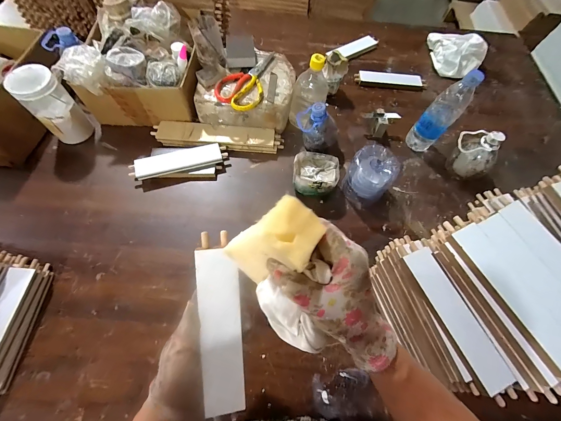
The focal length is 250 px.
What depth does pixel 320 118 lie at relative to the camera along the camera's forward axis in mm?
559

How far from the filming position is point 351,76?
776 mm

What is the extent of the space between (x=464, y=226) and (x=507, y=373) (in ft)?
0.641

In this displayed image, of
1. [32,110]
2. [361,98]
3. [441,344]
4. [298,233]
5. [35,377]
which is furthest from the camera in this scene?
[361,98]

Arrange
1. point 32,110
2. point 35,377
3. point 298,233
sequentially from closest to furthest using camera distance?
point 298,233 < point 35,377 < point 32,110

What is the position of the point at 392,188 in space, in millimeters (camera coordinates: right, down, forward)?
(278, -55, 619)

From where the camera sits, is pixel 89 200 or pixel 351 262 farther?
pixel 89 200

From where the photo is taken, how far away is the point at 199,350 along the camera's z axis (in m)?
0.274

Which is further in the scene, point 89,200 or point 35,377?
point 89,200

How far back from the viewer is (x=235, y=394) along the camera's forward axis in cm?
28.9

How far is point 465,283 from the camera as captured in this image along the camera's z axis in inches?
13.92

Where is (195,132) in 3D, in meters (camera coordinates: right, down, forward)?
(-0.209, -0.191, 0.612)

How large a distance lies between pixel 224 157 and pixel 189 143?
91mm

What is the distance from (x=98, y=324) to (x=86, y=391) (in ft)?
0.326

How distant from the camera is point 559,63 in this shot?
133.1cm

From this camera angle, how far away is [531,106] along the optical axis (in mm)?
798

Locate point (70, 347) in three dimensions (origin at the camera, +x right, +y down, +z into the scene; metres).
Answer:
(-0.366, 0.238, 0.433)

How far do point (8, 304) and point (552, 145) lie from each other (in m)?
1.292

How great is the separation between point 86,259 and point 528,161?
1.111 m

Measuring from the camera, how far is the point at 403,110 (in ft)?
2.392

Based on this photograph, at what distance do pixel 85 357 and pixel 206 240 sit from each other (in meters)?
0.368

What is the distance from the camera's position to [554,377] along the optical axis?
28.9 centimetres

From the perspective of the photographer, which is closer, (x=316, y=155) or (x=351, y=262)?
(x=351, y=262)
